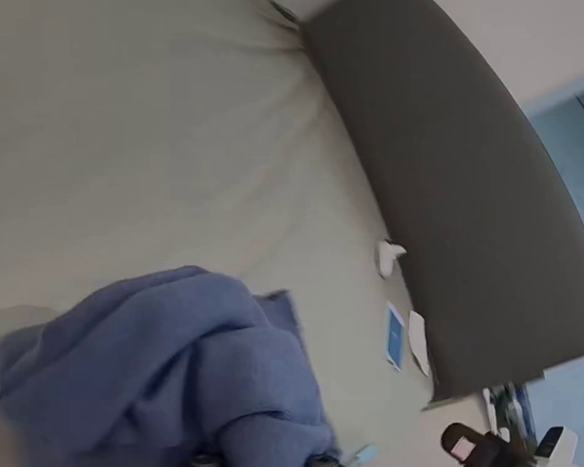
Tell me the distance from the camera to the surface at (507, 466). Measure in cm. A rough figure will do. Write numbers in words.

twenty-six centimetres

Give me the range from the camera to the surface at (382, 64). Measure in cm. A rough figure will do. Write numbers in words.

one hundred nine centimetres

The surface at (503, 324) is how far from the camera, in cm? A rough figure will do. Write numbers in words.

seventy-five centimetres

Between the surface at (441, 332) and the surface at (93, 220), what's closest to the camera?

the surface at (93, 220)

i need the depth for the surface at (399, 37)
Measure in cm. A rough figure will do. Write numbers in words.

one hundred seven centimetres

